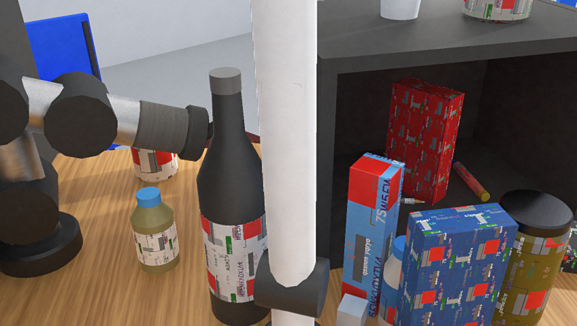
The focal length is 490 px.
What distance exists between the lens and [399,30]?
60.0cm

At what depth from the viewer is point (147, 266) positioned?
648 millimetres

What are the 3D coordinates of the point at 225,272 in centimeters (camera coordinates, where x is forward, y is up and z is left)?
(53.4, -12.0, 6.9)

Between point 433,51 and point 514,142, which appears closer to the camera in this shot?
point 433,51

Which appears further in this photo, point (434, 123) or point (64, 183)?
point (64, 183)

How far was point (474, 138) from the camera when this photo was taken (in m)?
0.95

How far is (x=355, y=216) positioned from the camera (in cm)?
53.0

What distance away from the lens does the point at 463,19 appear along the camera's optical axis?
2.117ft

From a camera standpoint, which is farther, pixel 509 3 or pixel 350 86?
pixel 350 86

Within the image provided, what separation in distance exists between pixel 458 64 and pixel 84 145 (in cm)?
63.3

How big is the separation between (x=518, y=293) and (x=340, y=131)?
0.42 m

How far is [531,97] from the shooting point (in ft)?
2.57

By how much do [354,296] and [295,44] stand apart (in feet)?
1.18

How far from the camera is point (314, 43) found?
0.33 m

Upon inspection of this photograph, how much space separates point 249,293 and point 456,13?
18.42 inches

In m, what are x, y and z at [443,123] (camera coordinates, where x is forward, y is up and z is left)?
(0.686, 0.056, -0.219)

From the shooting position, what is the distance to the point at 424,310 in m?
0.48

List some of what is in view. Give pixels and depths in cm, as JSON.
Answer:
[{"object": "block", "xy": [352, 311], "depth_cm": 55.7}, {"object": "jar", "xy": [532, 255], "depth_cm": 51.1}, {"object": "box", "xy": [423, 135], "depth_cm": 71.9}, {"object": "bottle", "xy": [231, 206], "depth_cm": 48.7}]
